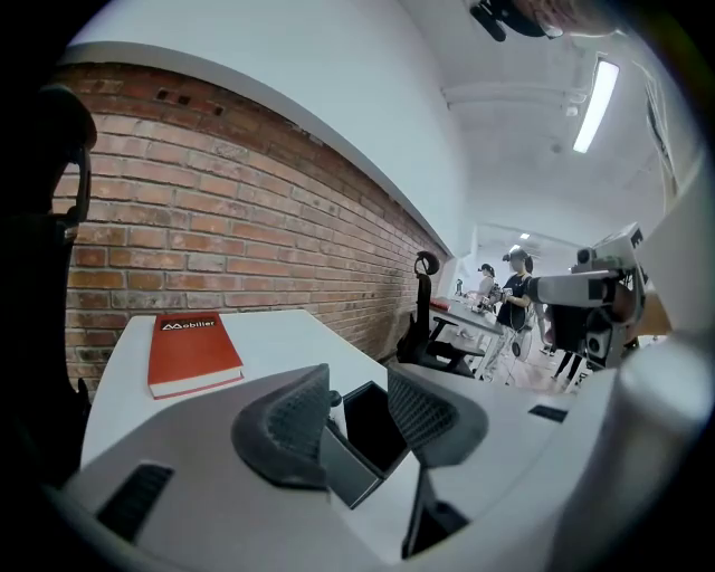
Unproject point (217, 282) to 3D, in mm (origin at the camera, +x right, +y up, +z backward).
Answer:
(-438, 10, -437)

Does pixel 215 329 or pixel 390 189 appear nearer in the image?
pixel 215 329

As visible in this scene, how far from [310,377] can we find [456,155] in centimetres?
233.5

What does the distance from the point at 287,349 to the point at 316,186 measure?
1.955ft

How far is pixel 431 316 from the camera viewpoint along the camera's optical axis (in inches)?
55.73

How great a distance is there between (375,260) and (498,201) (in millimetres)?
2576

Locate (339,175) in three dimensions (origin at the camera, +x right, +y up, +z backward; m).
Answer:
(-0.082, 0.480, -0.662)

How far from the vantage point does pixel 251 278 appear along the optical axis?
522mm

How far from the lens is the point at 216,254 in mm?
416

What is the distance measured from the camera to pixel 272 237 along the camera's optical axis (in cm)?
53.9

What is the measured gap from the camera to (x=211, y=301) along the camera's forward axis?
0.434 metres

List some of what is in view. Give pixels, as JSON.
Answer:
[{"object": "black pen holder", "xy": [379, 430]}]

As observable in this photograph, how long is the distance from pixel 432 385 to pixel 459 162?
247.3 cm

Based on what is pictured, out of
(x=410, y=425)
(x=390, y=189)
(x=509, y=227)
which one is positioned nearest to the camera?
(x=410, y=425)

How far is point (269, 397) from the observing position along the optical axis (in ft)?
0.204

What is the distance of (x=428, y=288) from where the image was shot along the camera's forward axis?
3.323 feet

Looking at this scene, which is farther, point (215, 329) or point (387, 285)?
point (387, 285)

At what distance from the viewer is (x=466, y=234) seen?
235.1 cm
